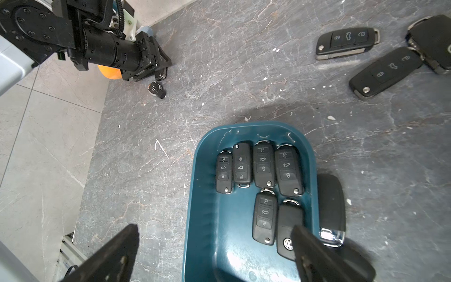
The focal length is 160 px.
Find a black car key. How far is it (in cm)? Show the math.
Location: (350, 41)
Edge pixels: (345, 29), (349, 55)
Span in the image = sqrt((349 - 345)^2 + (55 - 29)^2) = 26 px
True span ≈ 3.5 cm
Distance from the camera = focal length * true span / span in the image = 160 * 3.5 / 26 = 21.5 cm
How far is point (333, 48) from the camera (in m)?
0.224
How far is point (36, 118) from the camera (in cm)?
52.0
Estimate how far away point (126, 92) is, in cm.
53.8
